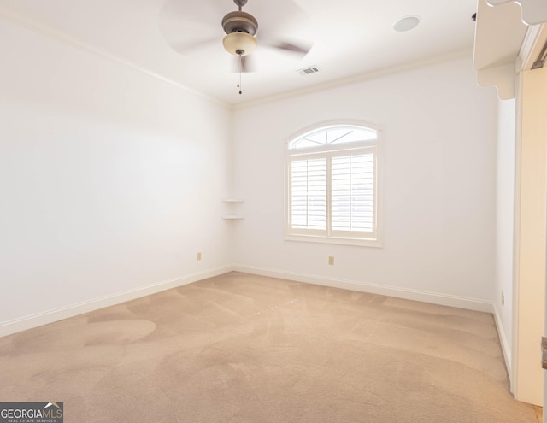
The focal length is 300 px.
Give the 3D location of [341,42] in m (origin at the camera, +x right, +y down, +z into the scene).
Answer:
(0.72, -1.80, 3.21)

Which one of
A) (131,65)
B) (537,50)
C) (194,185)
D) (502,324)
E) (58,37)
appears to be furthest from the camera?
(194,185)

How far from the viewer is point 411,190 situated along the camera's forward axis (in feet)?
12.1

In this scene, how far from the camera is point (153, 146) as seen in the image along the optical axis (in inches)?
158

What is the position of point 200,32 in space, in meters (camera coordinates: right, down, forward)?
(-0.61, -1.49, 2.52)

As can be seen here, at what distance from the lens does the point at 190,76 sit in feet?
13.3

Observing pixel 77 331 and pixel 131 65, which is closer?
pixel 77 331

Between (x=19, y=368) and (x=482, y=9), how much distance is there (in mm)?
3527

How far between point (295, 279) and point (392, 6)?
3.51 m

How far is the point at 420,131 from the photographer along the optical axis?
11.8 ft

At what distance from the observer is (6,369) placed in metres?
2.13

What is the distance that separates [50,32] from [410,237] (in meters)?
4.45

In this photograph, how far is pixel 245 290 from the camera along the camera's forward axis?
4.12m

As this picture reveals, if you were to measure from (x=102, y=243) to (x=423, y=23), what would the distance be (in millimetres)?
4060

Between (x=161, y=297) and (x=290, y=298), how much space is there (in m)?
1.62

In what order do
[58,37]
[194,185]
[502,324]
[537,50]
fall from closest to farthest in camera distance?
[537,50] → [502,324] → [58,37] → [194,185]

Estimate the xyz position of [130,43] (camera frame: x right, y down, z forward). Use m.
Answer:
(-1.53, -1.80, 3.23)

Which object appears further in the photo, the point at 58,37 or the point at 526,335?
the point at 58,37

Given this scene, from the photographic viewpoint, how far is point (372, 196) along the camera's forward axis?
3.95 meters

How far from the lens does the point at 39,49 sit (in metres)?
2.94

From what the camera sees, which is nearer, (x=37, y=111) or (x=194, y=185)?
(x=37, y=111)

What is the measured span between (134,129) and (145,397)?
10.1ft

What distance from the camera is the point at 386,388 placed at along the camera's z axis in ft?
6.28
